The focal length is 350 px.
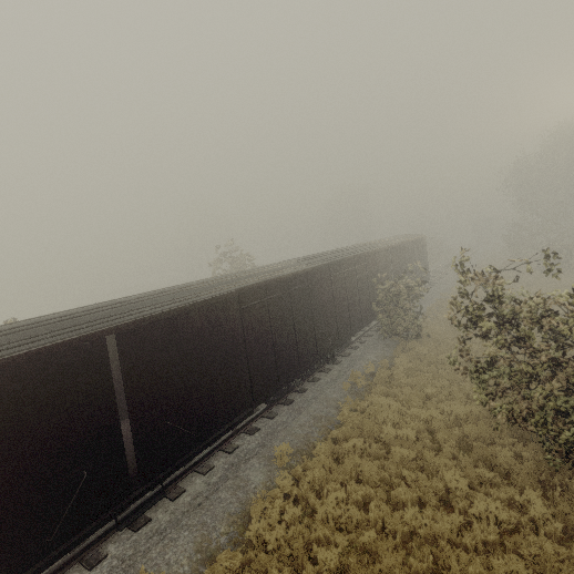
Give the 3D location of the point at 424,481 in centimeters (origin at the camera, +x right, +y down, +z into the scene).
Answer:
(321, 454, 880)

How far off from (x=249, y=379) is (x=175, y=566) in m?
4.49

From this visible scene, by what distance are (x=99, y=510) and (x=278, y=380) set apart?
604 cm

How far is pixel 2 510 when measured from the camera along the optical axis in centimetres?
565

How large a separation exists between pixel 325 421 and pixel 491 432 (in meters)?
4.90

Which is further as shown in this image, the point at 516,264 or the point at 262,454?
the point at 516,264

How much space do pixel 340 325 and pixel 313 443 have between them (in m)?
5.71

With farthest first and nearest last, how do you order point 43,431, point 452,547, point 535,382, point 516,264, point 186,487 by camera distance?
point 516,264, point 186,487, point 535,382, point 452,547, point 43,431

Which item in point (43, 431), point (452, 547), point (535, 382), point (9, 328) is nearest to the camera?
point (43, 431)

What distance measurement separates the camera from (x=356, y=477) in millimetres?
9905

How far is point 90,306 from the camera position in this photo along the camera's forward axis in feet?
28.5

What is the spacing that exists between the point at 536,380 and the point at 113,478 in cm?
954

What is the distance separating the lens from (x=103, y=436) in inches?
276

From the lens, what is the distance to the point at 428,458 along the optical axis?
383 inches

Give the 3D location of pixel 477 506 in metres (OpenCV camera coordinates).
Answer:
(4.16, 4.83, 8.35)

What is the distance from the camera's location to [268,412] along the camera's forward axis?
12772 millimetres

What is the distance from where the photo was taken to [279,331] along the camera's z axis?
39.4 ft

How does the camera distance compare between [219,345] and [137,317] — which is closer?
[137,317]

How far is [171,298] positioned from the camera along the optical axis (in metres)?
9.06

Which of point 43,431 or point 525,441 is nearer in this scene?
point 43,431

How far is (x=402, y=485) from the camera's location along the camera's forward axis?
9282mm

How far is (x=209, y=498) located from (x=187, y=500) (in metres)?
0.55
